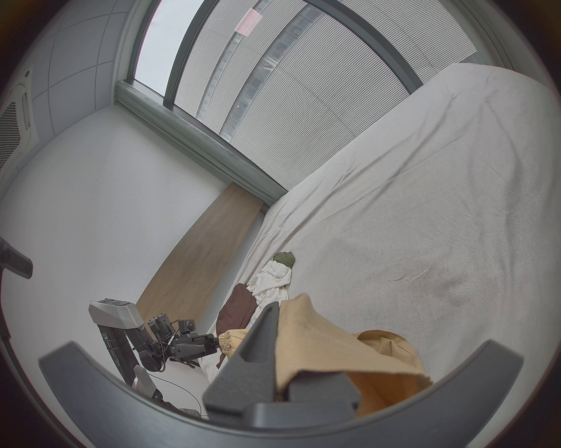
Along the viewing direction, how far away is the surface at column 248, row 143? (Unit: cm) A rough figure will do. Answer: 127 cm
Say whether the surface at column 254, row 225 sits closer to the lens than the surface at column 367, row 115 does. Reply YES or NO. Answer: NO
From the camera's point of view, which is nearer: the surface at column 261, row 306 or the surface at column 189, row 315? Answer: the surface at column 261, row 306
For this image, determine the depth of the surface at column 245, row 235. (Unit: cm) A rough figure will do. Answer: 135 cm
